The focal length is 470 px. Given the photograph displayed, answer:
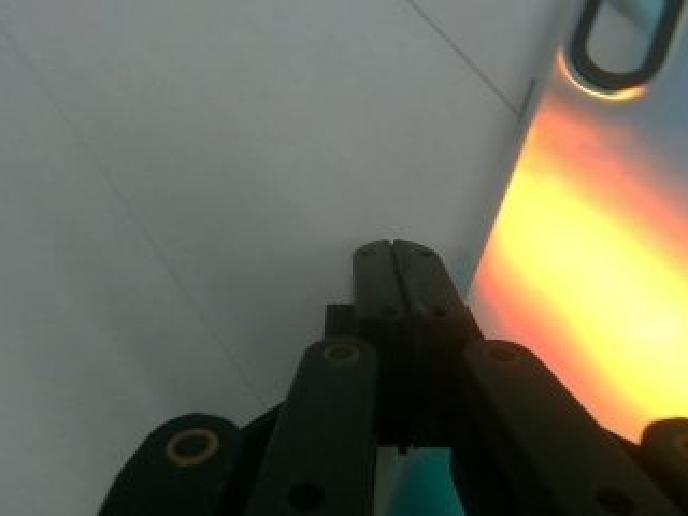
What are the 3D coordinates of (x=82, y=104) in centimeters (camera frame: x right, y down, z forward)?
(-7.3, -4.3, 13.1)

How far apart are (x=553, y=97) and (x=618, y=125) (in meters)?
0.016

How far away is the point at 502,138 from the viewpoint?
0.367 ft

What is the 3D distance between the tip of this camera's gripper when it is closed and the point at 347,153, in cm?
3.4

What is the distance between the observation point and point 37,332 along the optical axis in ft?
0.411

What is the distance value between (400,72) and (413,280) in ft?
0.201

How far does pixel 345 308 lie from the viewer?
0.088 m

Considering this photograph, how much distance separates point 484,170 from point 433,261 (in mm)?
28

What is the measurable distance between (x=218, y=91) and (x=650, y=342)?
122 mm

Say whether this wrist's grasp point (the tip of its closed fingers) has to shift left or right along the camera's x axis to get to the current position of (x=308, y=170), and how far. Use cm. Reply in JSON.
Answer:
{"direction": "left", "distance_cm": 1.9}

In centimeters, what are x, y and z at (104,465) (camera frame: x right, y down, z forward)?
(-6.1, 5.3, 11.8)

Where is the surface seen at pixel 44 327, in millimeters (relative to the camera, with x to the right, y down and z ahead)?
(-80, 19, 125)

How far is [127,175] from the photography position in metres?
0.126

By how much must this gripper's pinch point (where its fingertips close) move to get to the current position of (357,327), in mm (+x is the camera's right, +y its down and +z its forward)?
(-8, 5, -35)

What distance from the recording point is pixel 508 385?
2.55 inches

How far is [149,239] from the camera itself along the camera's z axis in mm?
123

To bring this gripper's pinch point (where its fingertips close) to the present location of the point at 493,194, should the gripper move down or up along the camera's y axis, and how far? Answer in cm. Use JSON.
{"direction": "up", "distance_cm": 2.2}

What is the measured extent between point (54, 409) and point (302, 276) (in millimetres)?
74

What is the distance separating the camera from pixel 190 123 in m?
0.125

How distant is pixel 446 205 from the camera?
0.112m

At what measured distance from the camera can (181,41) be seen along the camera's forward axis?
0.421 ft

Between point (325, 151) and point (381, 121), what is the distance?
16 mm
